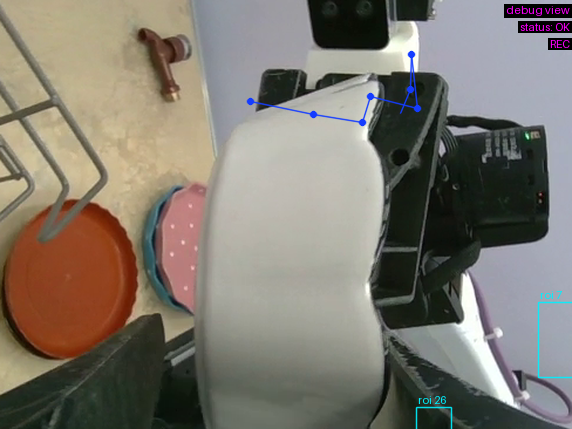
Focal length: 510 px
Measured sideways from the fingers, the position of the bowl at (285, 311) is 8 mm to the right.
